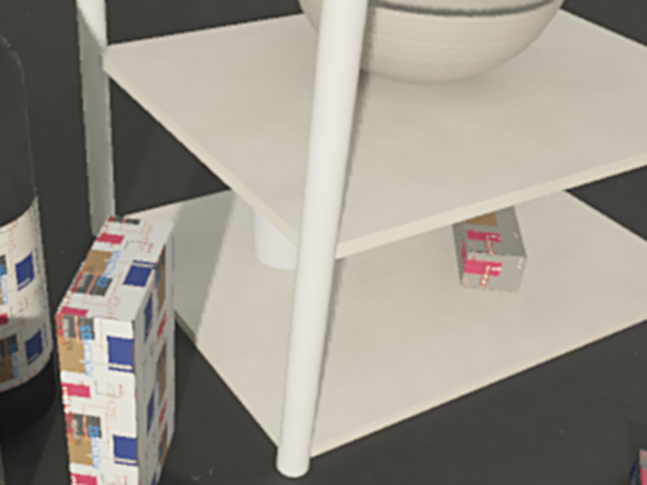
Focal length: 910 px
> Give me the depth of the box at column 120, row 373.
a. 207.6 cm b. 44.0 cm c. 450.8 cm d. 95.6 cm
b
> is the spot at column 442, row 321 more distant from the lens than the spot at column 135, row 248
a. No b. Yes
b
> What is the distance between the spot at column 227, row 233 and the box at column 120, row 373, measured point to point?
a. 22.9 cm b. 34.2 cm c. 51.1 cm
b
> The spot at column 463, row 393 vs the spot at column 2, row 315, which is nearer the lens?
a. the spot at column 2, row 315 b. the spot at column 463, row 393
a
> What's the depth of the spot at column 227, row 233 in this frame?
a. 124.6 cm b. 77.4 cm
b
> Which lies at a shorter distance from the camera: the spot at column 408, row 137 or the spot at column 627, row 231?
a. the spot at column 408, row 137 b. the spot at column 627, row 231
a
